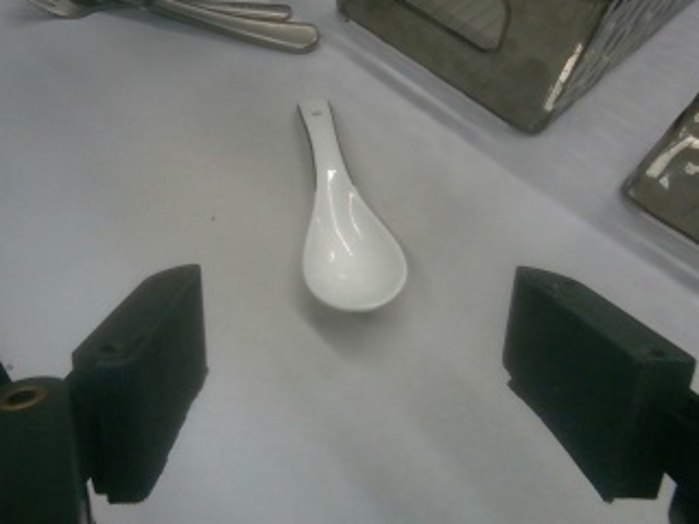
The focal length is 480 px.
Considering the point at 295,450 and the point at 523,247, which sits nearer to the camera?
the point at 295,450

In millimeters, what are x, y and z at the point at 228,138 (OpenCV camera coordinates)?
(-65, -66, 250)

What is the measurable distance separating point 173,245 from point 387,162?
0.11 m

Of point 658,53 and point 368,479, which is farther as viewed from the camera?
point 658,53

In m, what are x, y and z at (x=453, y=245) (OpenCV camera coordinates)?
(0.047, -0.007, 0.223)

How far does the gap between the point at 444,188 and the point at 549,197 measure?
0.05 m

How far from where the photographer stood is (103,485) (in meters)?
0.07

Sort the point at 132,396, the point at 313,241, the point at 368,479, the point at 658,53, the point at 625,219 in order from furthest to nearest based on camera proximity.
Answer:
the point at 658,53 > the point at 625,219 > the point at 313,241 > the point at 368,479 > the point at 132,396

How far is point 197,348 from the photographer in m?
0.09

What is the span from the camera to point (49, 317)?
20.2 cm

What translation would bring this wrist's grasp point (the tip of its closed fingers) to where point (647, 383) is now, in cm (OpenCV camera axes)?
(4.2, 1.0, -4.4)

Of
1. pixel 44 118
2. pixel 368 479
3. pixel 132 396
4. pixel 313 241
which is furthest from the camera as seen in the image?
pixel 44 118

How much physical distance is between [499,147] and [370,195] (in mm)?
73

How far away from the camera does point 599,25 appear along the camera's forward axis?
0.647ft

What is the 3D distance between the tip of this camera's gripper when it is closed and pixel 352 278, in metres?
0.08

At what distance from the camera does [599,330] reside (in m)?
0.08

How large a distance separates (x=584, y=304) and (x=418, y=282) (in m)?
0.13

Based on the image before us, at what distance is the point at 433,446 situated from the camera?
18.3 centimetres

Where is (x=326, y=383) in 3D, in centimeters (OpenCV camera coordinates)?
(-1.0, 4.9, 19.2)

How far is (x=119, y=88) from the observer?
26.7cm

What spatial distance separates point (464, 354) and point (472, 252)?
49mm

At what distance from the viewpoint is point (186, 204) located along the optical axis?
0.23 meters

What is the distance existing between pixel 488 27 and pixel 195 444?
0.22 meters

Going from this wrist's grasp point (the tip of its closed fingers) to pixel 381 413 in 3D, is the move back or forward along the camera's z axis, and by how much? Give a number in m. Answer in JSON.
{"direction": "forward", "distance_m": 0.075}

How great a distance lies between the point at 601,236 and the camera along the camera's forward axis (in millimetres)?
227

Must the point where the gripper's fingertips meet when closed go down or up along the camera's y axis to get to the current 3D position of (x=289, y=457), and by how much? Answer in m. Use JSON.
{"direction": "down", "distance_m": 0.068}

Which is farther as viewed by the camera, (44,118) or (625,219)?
(44,118)
